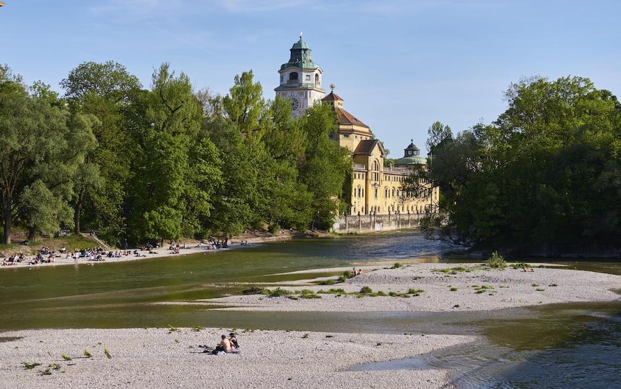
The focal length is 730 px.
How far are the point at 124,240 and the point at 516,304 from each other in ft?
164

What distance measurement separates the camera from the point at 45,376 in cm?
2536

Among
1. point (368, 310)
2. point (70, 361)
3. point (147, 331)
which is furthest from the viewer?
point (368, 310)

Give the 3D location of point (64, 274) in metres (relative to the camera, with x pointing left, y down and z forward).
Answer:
(19.01, 6.20, 56.50)

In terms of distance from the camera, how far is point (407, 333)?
32844mm

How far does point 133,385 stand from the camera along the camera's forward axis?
79.7ft

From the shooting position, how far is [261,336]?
3177cm

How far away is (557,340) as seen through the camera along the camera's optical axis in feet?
103

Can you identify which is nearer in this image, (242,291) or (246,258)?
(242,291)

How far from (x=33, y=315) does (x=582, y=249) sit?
5359 cm

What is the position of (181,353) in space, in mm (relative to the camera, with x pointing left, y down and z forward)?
(5041, 6236, 28656)

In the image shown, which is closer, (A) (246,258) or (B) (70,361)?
(B) (70,361)

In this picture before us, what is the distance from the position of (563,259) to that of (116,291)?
144 feet

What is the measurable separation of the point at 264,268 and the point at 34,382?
38.4 meters

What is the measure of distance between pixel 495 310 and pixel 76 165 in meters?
45.5

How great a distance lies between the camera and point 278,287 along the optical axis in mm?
47969

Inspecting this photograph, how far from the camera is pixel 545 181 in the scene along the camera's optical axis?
7325 cm

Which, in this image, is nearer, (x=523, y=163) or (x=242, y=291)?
(x=242, y=291)

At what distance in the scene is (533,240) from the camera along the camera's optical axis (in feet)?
247

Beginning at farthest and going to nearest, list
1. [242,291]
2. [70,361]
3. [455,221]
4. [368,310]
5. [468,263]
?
[455,221] → [468,263] → [242,291] → [368,310] → [70,361]

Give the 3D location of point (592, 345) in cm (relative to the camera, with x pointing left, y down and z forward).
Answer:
(-1161, 623, 3011)

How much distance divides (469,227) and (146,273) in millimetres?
37156

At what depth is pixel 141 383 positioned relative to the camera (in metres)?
24.5
